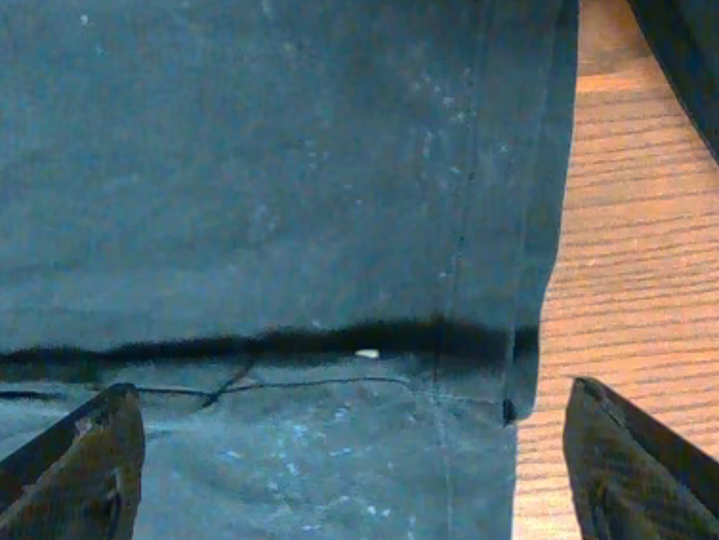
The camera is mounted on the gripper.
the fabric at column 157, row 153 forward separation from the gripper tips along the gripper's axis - 4.5 in
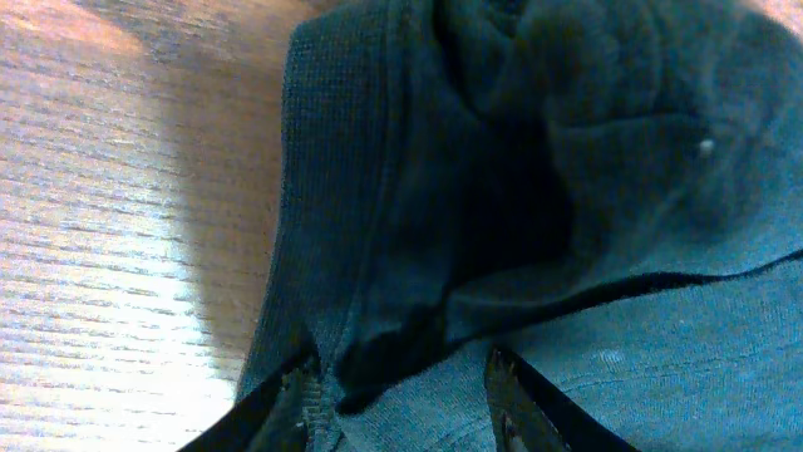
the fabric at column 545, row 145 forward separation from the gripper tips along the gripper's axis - 0.4 in
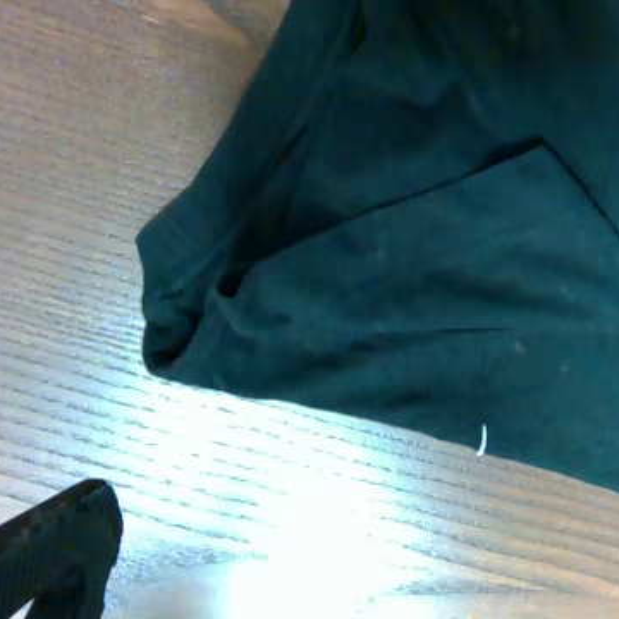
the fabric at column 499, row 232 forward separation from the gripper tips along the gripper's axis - 5.0 in
